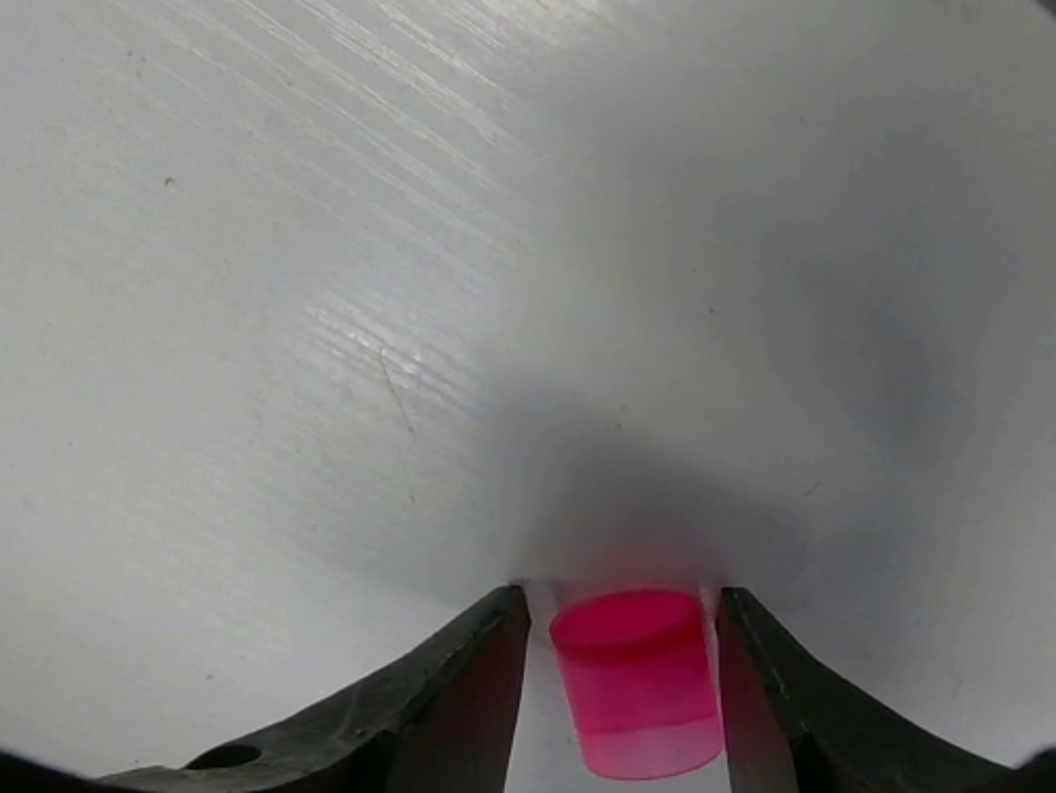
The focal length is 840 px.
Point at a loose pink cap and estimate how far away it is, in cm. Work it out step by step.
Location: (637, 683)
Edges: (630, 588), (643, 778)
Apparent size = √((643 − 630)² + (778 − 588)²) = 190 px
True size ≈ 3.4 cm
Distance = focal length × true size ÷ apparent size = 840 × 3.4 ÷ 190 = 15.0 cm
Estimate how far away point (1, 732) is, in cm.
16.5
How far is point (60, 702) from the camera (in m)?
0.161
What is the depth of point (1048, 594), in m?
0.147
